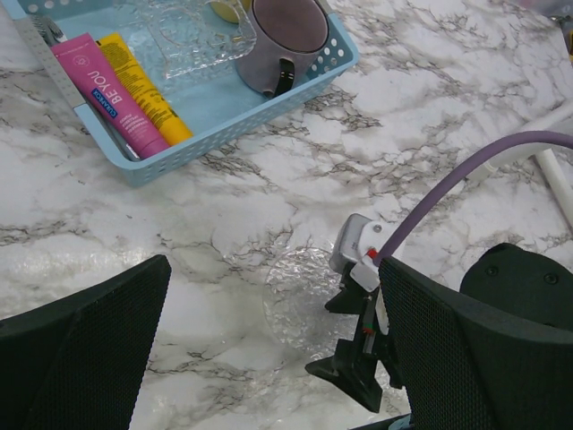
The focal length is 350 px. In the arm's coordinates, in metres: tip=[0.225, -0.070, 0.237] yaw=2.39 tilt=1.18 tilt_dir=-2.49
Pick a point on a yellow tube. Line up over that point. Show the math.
Yellow tube: at (132, 76)
Where the gripper would land: (196, 295)
Gap right in the image: about -0.083 m
Gap up in the image: about 0.214 m
Image right, in the arm's axes = (cos(yaw), sin(yaw)) = (cos(2.39), sin(2.39)) = (-0.731, 0.683)
Image up, in the arm's axes = (-sin(yaw), cos(yaw)) = (-0.683, -0.731)
Move = gap right * image right + gap up * image up = -0.083 * (-0.731, 0.683) + 0.214 * (-0.683, -0.731) = (-0.085, -0.213) m
Goal = tip + move = (0.225, -0.070) + (-0.085, -0.213) = (0.140, -0.283) m
Length of the move = sqrt((-0.085)^2 + (-0.213)^2) = 0.229 m
Already lined up (within 0.02 m)? 0.229 >= 0.02, so no
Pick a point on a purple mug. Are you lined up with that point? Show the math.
Purple mug: at (291, 27)
Where the gripper would land: (196, 295)
Gap right in the image: about 0.064 m
Gap up in the image: about 0.270 m
Image right, in the arm's axes = (cos(yaw), sin(yaw)) = (cos(2.39), sin(2.39)) = (-0.731, 0.683)
Image up, in the arm's axes = (-sin(yaw), cos(yaw)) = (-0.683, -0.731)
Move = gap right * image right + gap up * image up = 0.064 * (-0.731, 0.683) + 0.270 * (-0.683, -0.731) = (-0.231, -0.154) m
Goal = tip + move = (0.225, -0.070) + (-0.231, -0.154) = (-0.006, -0.224) m
Length of the move = sqrt((-0.231)^2 + (-0.154)^2) = 0.278 m
Lined up (within 0.02 m)? 0.278 >= 0.02, so no
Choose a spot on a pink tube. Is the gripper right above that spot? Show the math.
Pink tube: at (81, 57)
Where the gripper would land: (196, 295)
Gap right in the image: about -0.129 m
Gap up in the image: about 0.217 m
Image right, in the arm's axes = (cos(yaw), sin(yaw)) = (cos(2.39), sin(2.39)) = (-0.731, 0.683)
Image up, in the arm's axes = (-sin(yaw), cos(yaw)) = (-0.683, -0.731)
Move = gap right * image right + gap up * image up = -0.129 * (-0.731, 0.683) + 0.217 * (-0.683, -0.731) = (-0.054, -0.247) m
Goal = tip + move = (0.225, -0.070) + (-0.054, -0.247) = (0.171, -0.317) m
Length of the move = sqrt((-0.054)^2 + (-0.247)^2) = 0.253 m
Lined up (within 0.02 m)? 0.253 >= 0.02, so no
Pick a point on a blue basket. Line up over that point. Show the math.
Blue basket: at (221, 109)
Where the gripper would land: (196, 295)
Gap right in the image: about 0.014 m
Gap up in the image: about 0.211 m
Image right, in the arm's axes = (cos(yaw), sin(yaw)) = (cos(2.39), sin(2.39)) = (-0.731, 0.683)
Image up, in the arm's axes = (-sin(yaw), cos(yaw)) = (-0.683, -0.731)
Move = gap right * image right + gap up * image up = 0.014 * (-0.731, 0.683) + 0.211 * (-0.683, -0.731) = (-0.154, -0.145) m
Goal = tip + move = (0.225, -0.070) + (-0.154, -0.145) = (0.071, -0.215) m
Length of the move = sqrt((-0.154)^2 + (-0.145)^2) = 0.212 m
Already lined up (within 0.02 m)? 0.212 >= 0.02, so no
